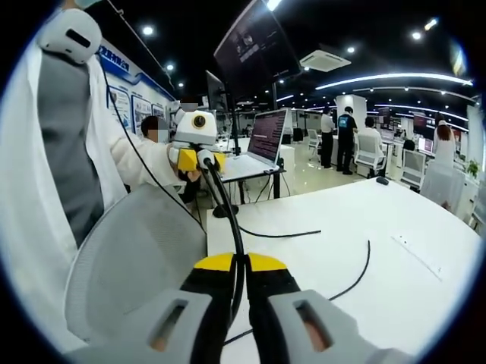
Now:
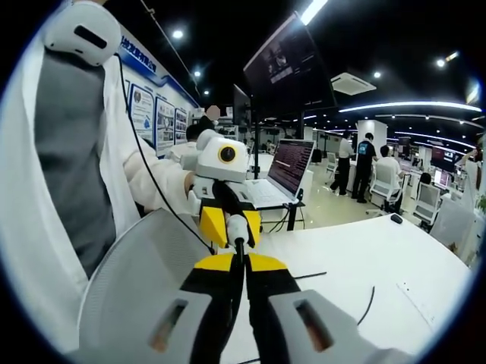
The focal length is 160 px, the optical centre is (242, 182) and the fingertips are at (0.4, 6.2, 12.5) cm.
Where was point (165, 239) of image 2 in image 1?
[153, 213]
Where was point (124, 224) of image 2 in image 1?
[112, 199]
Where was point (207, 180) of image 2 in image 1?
[183, 144]
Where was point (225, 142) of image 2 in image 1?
[196, 112]
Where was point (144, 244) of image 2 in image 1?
[132, 217]
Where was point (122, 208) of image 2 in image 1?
[110, 185]
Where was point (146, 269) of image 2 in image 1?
[135, 241]
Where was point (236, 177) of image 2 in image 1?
[209, 141]
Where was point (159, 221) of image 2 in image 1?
[146, 196]
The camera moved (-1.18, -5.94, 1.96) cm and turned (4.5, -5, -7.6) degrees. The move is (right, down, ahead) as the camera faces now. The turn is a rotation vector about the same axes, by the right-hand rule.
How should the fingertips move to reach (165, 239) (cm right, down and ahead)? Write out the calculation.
In image 1: (153, 213)
Lens distortion: too large to triangulate
Depth ≈ 31.0 cm
Right of the camera ≈ -17.0 cm
Down from the camera ≈ 12.5 cm
From the fingertips = (right, down, depth) - fingertips = (-17.0, 12.5, 31.0) - (0.4, 6.2, 12.5) = (-17.4, 6.3, 18.5) cm
Between the fingers? no
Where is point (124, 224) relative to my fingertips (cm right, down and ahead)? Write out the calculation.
In image 1: (112, 199)
Lens distortion: too large to triangulate
Depth ≈ 23.8 cm
Right of the camera ≈ -22.5 cm
Down from the camera ≈ 7.9 cm
From the fingertips = (right, down, depth) - fingertips = (-22.5, 7.9, 23.8) - (0.4, 6.2, 12.5) = (-22.9, 1.7, 11.3) cm
Between the fingers? no
